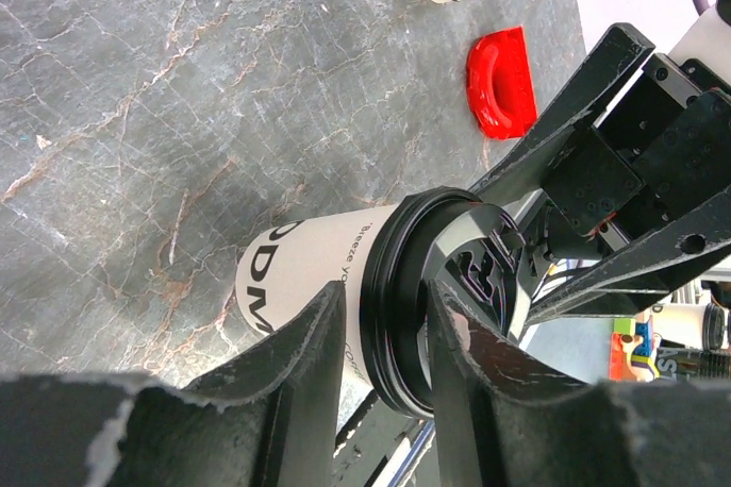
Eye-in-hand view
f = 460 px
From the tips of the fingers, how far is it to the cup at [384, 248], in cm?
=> Distance from the claw tips to the cup at [384, 248] is estimated at 1.4 cm.
